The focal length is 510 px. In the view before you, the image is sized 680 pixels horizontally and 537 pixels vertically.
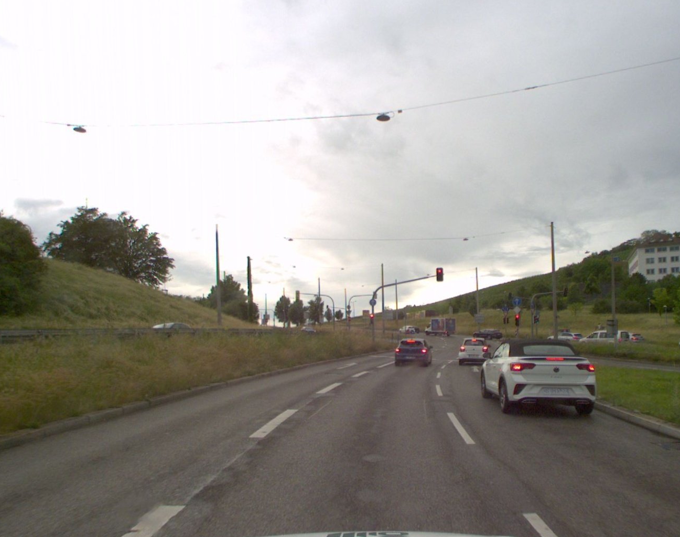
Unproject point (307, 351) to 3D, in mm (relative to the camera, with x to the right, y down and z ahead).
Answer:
(-1707, 4423, 26754)

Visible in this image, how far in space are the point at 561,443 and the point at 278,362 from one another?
17.2m

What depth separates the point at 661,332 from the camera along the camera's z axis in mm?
59596

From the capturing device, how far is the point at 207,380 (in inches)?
593

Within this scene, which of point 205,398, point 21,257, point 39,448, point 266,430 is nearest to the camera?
point 39,448

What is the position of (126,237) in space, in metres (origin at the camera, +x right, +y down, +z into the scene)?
(-27.00, -3.58, 66.88)

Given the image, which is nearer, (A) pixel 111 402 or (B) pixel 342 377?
(A) pixel 111 402

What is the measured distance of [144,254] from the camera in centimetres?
6886

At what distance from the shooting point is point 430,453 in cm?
637

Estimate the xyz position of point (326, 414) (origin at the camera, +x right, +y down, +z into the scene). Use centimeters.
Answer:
(-28, 290, 993)

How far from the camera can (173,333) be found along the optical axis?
2086 cm

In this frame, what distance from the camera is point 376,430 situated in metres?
8.10

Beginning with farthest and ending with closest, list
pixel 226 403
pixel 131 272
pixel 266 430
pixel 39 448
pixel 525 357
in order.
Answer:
pixel 131 272 → pixel 226 403 → pixel 525 357 → pixel 266 430 → pixel 39 448

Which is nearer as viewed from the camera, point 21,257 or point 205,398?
point 205,398

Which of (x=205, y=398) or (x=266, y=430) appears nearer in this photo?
(x=266, y=430)

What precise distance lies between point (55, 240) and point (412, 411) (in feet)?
207

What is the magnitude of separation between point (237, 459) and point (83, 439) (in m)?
2.98

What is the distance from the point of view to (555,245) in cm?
4946

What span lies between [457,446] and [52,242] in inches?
2650

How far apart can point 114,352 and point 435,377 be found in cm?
1064

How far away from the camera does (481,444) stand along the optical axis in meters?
6.89

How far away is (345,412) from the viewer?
33.2 feet

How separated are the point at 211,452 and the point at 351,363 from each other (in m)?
20.5
